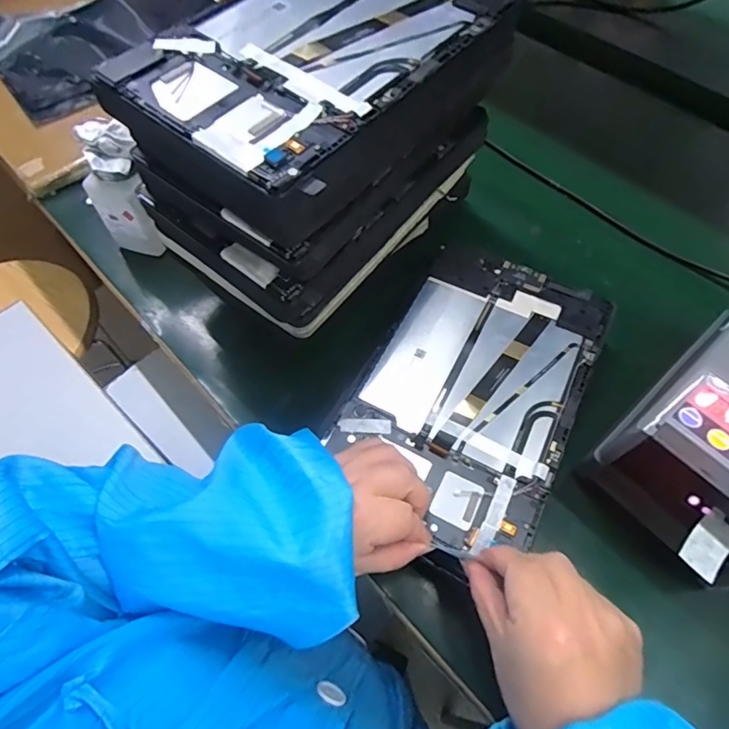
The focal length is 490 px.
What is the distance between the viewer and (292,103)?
26.7cm

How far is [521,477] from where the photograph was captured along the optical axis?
0.324 m

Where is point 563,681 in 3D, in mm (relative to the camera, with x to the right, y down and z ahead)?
(93, 148, 228)

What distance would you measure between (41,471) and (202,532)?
9.3 cm

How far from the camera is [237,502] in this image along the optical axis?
25.6 centimetres

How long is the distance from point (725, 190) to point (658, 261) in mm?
735

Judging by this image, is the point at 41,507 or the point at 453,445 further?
the point at 453,445

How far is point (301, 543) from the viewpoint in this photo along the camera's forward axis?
0.809 feet

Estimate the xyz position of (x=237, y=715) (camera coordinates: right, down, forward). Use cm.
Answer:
(-6.3, 17.3, 24.0)

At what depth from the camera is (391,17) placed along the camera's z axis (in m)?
0.311

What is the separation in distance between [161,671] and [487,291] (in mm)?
334

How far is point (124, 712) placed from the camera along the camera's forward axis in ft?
0.662

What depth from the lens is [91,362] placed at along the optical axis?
2.672ft

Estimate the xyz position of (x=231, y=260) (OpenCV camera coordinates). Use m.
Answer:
(-0.089, -0.070, 0.327)

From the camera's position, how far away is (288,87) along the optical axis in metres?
0.273

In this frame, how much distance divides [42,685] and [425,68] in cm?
34.7

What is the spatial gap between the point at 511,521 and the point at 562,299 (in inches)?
7.41

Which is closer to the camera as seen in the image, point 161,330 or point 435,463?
point 435,463

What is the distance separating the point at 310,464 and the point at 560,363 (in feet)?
0.705

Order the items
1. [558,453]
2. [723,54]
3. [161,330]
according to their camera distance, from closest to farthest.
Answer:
[558,453]
[161,330]
[723,54]

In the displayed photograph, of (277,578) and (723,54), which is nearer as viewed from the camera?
(277,578)

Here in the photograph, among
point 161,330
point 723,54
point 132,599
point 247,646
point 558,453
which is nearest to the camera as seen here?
point 132,599

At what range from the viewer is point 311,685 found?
30.4 centimetres
